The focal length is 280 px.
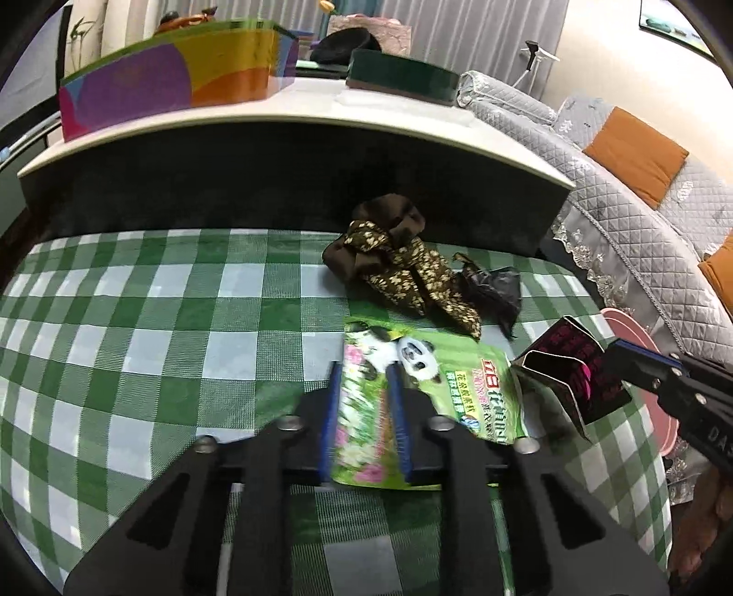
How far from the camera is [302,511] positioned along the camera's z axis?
0.10 m

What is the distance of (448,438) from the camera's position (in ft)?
0.23

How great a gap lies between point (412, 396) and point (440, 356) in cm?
6.9

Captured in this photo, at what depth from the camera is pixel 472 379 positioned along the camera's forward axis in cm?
15.2

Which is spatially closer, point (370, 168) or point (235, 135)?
point (235, 135)

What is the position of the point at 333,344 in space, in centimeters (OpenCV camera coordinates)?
(-2.0, 2.7, 16.4)

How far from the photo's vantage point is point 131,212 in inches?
6.73

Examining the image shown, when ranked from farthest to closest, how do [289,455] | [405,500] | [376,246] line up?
[376,246]
[405,500]
[289,455]

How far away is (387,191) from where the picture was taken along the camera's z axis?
7.94 inches

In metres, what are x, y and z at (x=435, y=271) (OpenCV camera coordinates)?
(0.047, -0.019, 0.189)

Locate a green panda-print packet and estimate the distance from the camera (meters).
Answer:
(446, 355), 0.161 meters

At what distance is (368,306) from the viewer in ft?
0.62

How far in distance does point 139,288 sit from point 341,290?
0.15 meters

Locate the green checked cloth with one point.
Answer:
(160,330)

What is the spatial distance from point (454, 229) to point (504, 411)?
0.16 m

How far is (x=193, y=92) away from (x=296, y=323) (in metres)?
0.20

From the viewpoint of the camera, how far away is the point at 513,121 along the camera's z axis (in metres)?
0.89

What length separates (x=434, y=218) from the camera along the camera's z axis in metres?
0.23

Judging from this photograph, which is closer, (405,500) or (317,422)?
(317,422)
